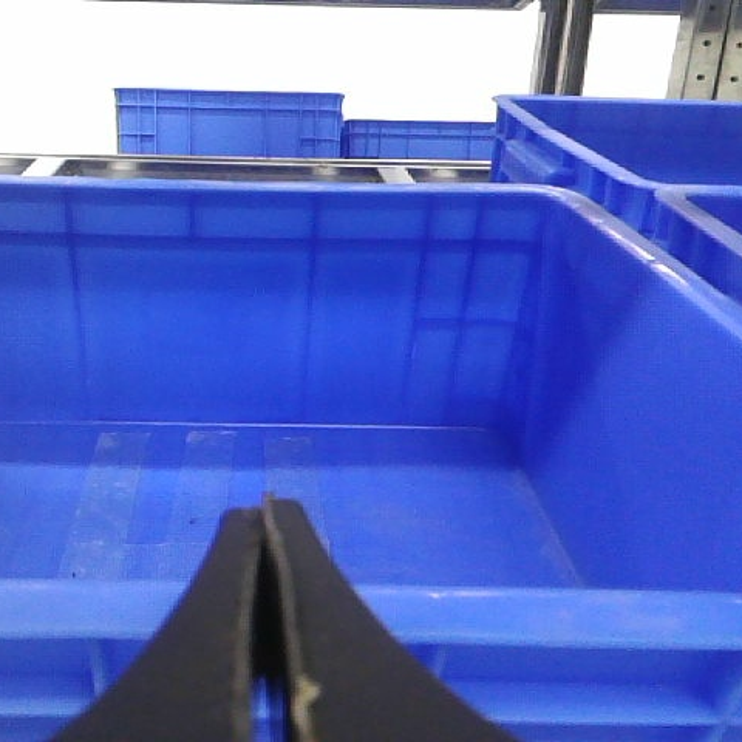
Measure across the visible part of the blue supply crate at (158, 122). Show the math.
Actual size ≈ 36.3 cm
Edges: (117, 120), (341, 126)
Size in pixels = √((341 - 117)² + (126 - 120)²) = 224 px
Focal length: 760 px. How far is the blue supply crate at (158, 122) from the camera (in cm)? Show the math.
Distance from the camera = focal length × actual size / size in pixels = 760 × 36.3 / 224 = 123.2 cm
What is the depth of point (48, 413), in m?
0.47
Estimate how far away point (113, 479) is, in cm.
43.0
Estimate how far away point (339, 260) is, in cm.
42.7
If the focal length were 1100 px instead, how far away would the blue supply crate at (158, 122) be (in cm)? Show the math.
Distance from the camera = focal length × actual size / size in pixels = 1100 × 36.3 / 224 = 178.3 cm
